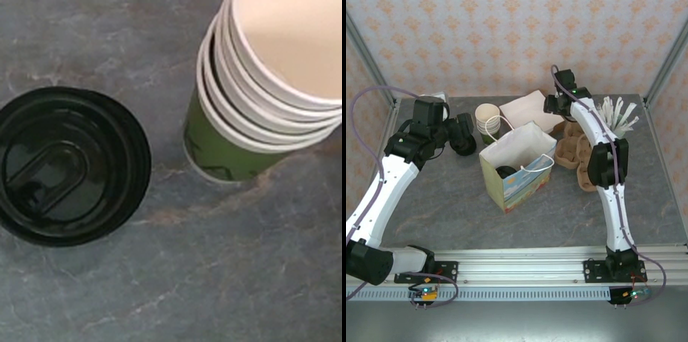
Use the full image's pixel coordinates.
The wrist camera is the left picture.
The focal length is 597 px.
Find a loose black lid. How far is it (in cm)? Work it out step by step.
Position in the image: (63, 165)
Edges: (63, 87), (63, 246)
Size in the image = 246 − 87 = 159 px
Actual size ≈ 8.8 cm
Depth = focal length × actual size ÷ size in the image = 597 × 8.8 ÷ 159 = 33.0 cm
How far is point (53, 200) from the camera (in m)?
0.34
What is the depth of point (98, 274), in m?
0.37
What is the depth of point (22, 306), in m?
0.35
